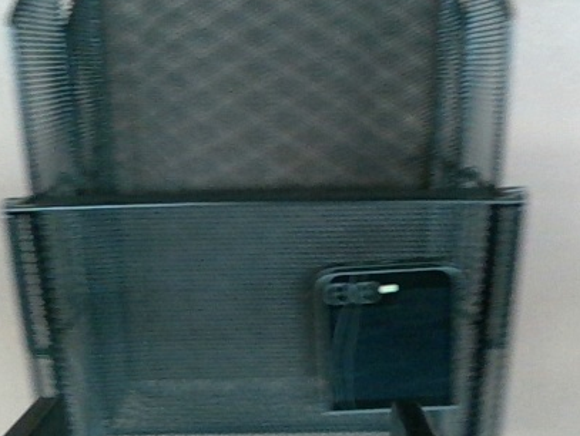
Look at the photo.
[request] Distance from camera: which is greater, the flip phone seen at (388,338) or the spot at (134,59)?
(A) the spot at (134,59)
(B) the flip phone seen at (388,338)
[reply] A
[request] The spot at (335,365) is how far from the camera?
(A) 53.2 cm
(B) 16.7 cm
(C) 94.8 cm
(D) 29.8 cm
[reply] D
[request] I'd like the distance from the camera to the spot at (366,392).
(A) 19.7 cm
(B) 12.9 cm
(C) 30.1 cm
(D) 8.4 cm
[reply] C
